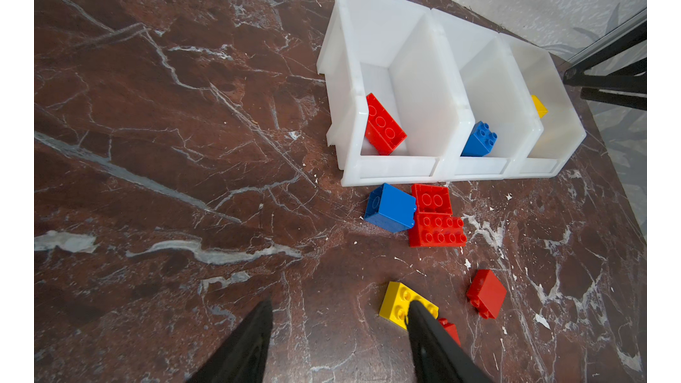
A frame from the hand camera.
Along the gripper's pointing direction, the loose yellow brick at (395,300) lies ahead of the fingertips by 0.07 meters.
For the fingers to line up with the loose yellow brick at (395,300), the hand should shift 0.05 meters right.
